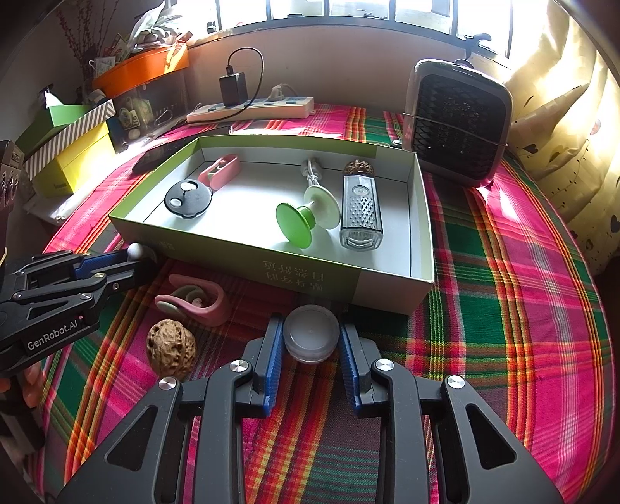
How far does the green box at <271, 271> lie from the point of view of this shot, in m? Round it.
0.13
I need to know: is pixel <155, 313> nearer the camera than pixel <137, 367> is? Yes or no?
no
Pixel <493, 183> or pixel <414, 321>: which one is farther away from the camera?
pixel <493, 183>
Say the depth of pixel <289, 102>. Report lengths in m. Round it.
0.35
